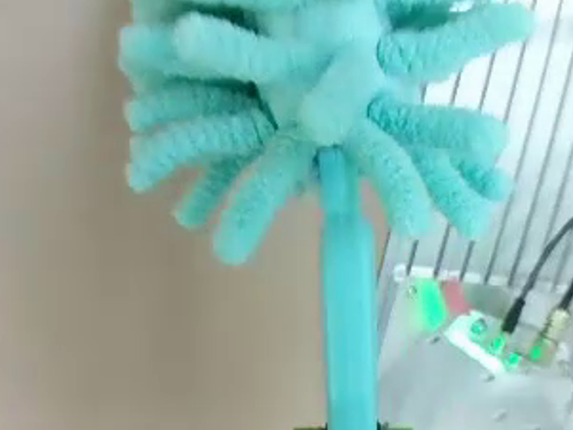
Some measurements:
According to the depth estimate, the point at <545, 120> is 627 mm from the camera.
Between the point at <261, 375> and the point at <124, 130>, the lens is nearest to the point at <124, 130>.
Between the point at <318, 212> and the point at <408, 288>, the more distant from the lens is the point at <408, 288>.
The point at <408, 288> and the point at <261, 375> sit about 222 mm from each other.
